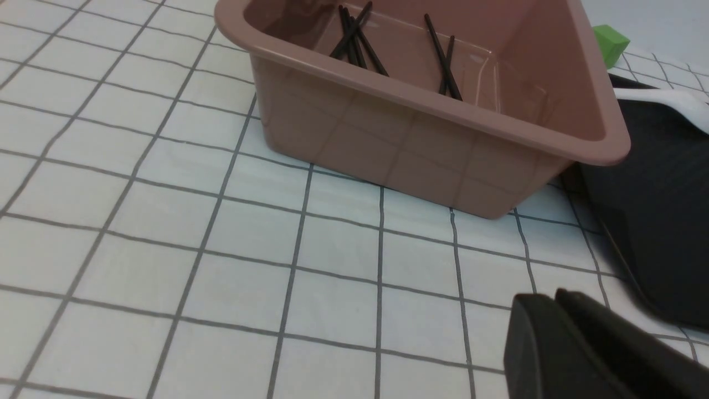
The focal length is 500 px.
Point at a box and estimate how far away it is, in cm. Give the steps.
Location: (421, 139)
Edge pixels: (260, 109), (620, 109)
Span in the image = 620 − 260 = 360 px
Actual span ≈ 20.9 cm
Distance from the camera = focal length × actual span ÷ span in the image = 500 × 20.9 ÷ 360 = 29.0 cm
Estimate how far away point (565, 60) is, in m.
0.358
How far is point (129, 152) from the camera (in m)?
0.293
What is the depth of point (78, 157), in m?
0.281
